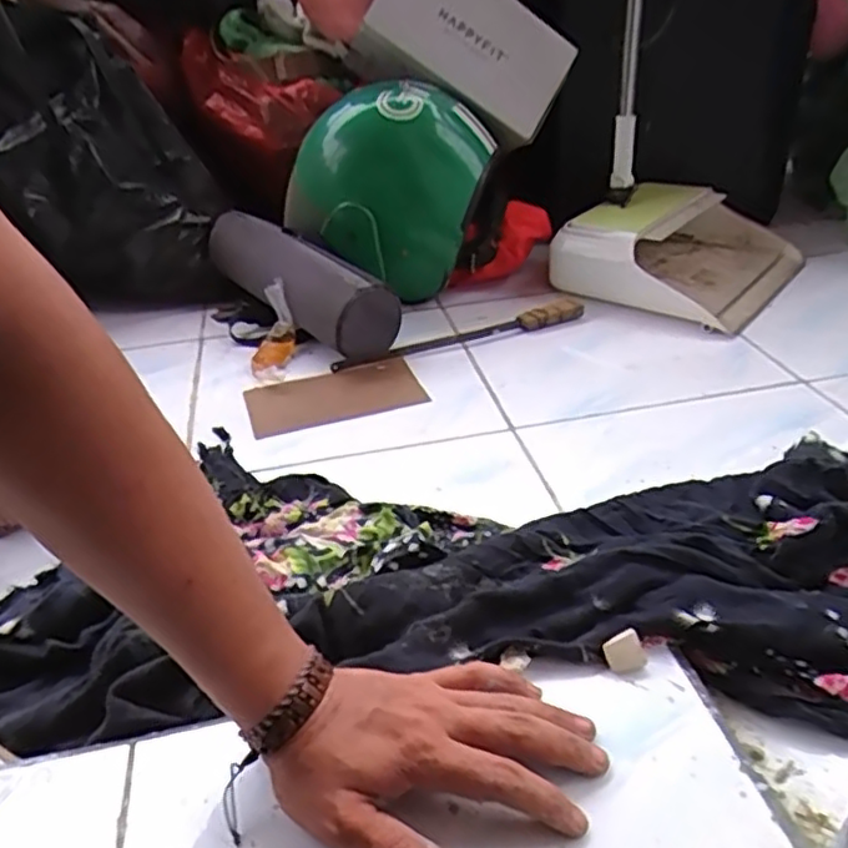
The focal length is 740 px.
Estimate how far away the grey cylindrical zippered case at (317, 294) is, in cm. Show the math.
Edge pixels: (212, 227), (396, 339)
Actual span across the line of sight ≈ 25.9 cm
Span in the image = √((396 - 212)² + (339 - 227)²) = 215 px
Depth = focal length · actual span / span in the image = 740 · 25.9 / 215 = 89.1 cm
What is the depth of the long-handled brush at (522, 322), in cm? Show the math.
Edge pixels: (331, 371), (582, 304)
Actual span across the line of sight ≈ 30.0 cm
Span in the image = √((582 - 331)² + (371 - 304)²) = 260 px
Depth = focal length · actual span / span in the image = 740 · 30.0 / 260 = 85.4 cm
